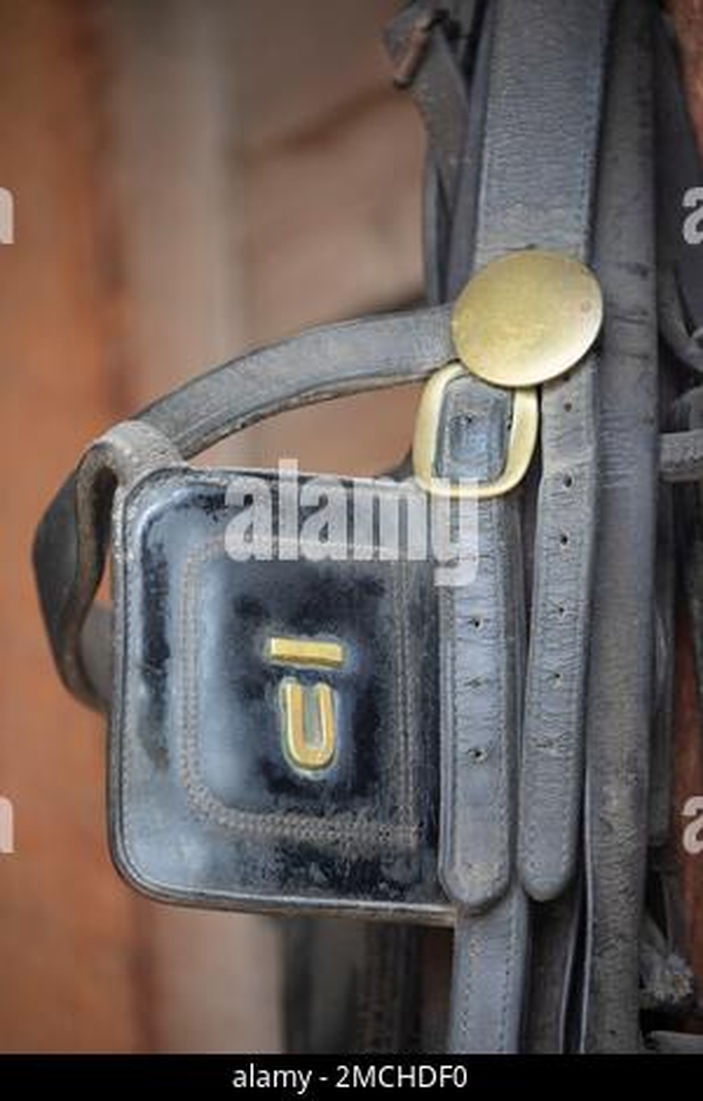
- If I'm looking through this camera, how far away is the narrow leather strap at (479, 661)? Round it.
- 1.09 metres
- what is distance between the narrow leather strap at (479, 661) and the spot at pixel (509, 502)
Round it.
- 0.06 metres
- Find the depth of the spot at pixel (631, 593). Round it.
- 1.11 metres
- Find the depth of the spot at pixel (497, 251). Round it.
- 1.13 metres
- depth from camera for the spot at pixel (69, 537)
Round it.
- 1.17 metres
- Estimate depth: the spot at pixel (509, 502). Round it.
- 1.11 metres
